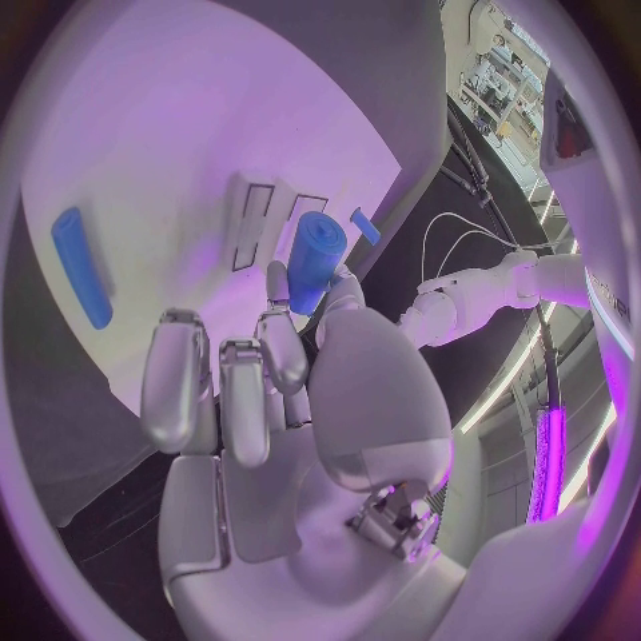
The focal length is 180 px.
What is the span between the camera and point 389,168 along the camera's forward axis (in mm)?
214

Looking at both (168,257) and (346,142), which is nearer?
(168,257)

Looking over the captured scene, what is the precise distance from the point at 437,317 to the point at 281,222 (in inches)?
12.19

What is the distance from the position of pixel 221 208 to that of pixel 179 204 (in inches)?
1.06

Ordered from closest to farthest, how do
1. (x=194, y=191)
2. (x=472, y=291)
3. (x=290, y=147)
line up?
(x=194, y=191)
(x=290, y=147)
(x=472, y=291)

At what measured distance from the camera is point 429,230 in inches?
23.04

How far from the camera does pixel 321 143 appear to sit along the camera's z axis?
0.363 feet

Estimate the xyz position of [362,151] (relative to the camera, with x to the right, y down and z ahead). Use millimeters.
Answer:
(49, -137, 149)

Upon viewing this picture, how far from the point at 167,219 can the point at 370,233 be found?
212 mm

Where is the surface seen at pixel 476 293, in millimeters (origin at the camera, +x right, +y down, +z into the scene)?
(327, -43, 274)

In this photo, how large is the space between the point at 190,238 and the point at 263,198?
5.0 cm

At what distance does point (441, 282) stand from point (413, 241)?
39.1 centimetres

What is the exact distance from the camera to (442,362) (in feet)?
2.97

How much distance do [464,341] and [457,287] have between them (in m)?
0.79

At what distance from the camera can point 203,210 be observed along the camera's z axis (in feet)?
0.28

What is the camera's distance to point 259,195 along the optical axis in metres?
0.10

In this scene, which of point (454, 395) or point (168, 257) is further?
point (454, 395)

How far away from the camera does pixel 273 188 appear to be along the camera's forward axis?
0.10 meters

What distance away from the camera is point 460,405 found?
92.2cm

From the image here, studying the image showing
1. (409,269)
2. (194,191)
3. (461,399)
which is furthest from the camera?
(461,399)

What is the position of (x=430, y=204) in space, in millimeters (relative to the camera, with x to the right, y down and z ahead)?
(445, -351, 550)

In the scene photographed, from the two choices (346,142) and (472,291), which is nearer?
(346,142)

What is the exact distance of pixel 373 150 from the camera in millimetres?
158
